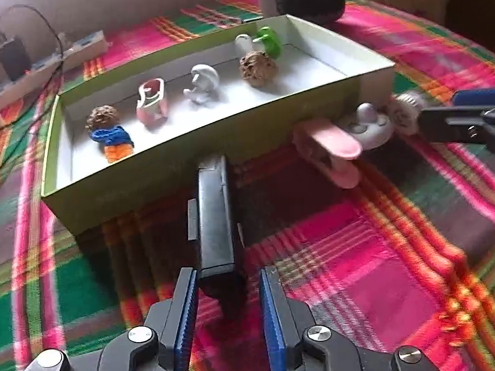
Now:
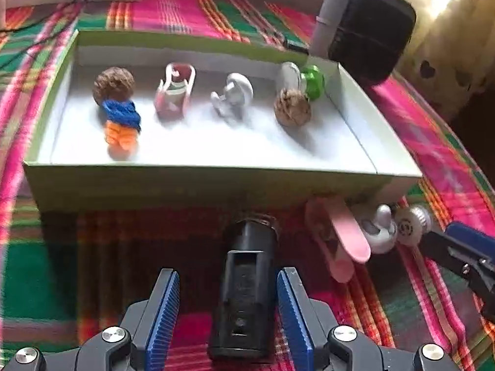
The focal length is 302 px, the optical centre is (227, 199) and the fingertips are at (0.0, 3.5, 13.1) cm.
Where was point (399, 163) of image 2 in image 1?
[367, 64]
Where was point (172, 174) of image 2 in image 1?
[158, 155]
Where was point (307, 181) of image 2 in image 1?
[279, 114]
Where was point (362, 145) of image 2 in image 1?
[337, 69]
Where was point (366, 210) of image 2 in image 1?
[349, 116]
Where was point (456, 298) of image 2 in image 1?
[492, 165]
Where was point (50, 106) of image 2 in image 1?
[55, 156]
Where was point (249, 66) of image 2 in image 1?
[210, 56]
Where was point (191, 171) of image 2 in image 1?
[166, 146]
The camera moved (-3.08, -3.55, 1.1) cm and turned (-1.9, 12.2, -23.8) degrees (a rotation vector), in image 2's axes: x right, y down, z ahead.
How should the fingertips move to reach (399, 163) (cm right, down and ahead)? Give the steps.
In image 1: (367, 64)
Lens distortion: too large to triangulate
Depth by eye ≈ 20.1 cm
Right of the camera ≈ 13.0 cm
Down from the camera ≈ -2.7 cm
From the fingertips = (right, down, depth) - fingertips = (13.0, -2.7, 20.1) - (0.0, 3.5, 13.1) = (13.0, -6.2, 7.0) cm
Would the fingertips close on that exact spot? no
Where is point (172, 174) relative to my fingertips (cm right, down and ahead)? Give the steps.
In image 1: (158, 155)
Lens distortion: small
Corrected for the turn = (158, 155) rotated by (1.9, -12.2, 23.8) degrees = (115, 102)
Parallax in y = 102 - 174 = -72 px
Pixels from centre = 102 - 199 = -97 px
Depth = (focal length × move down - pixels from centre × move ahead) / parallax = (302 × (-3.55) - (-97) × 1.1) / (-72) = (-1072.1 - (-106.7)) / (-72) = -965.4 / (-72) = 13.4 cm
Right of the camera = (x - centre x) × depth / focal length = (172 - 227) × 13.4 / 302 = -2.4 cm
Down from the camera = (y - centre y) × depth / focal length = (174 - 199) × 13.4 / 302 = -1.1 cm
From the fingertips = (right, down, depth) - fingertips = (-2.4, -1.1, 13.4) - (0.0, 3.5, 13.1) = (-2.4, -4.6, 0.3) cm
Would the fingertips close on that exact spot? no
